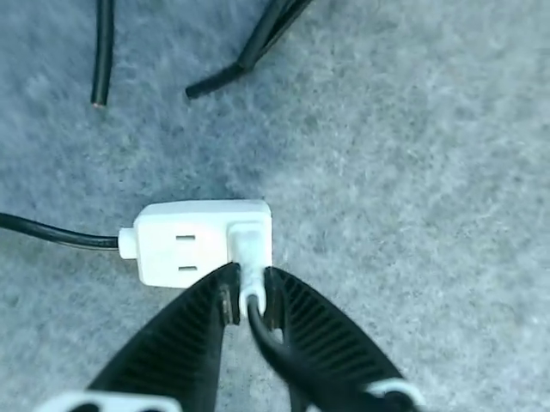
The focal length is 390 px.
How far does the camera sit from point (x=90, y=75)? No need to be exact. 14 centimeters
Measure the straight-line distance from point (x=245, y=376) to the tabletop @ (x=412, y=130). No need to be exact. 13 centimeters
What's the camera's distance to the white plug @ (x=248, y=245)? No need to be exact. 13 centimeters
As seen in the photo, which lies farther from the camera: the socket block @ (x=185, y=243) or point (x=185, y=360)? The socket block @ (x=185, y=243)
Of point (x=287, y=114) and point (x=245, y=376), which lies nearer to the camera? Point (x=287, y=114)
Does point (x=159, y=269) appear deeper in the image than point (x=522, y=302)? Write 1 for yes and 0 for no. 0
